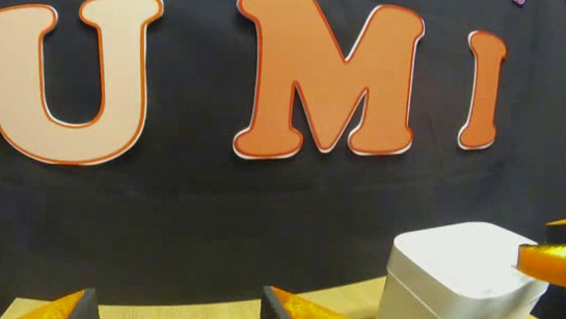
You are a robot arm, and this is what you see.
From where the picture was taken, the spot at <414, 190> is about 70 cm away.
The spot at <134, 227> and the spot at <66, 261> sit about 16 cm from each other.
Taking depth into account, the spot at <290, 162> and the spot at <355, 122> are 15 cm apart.
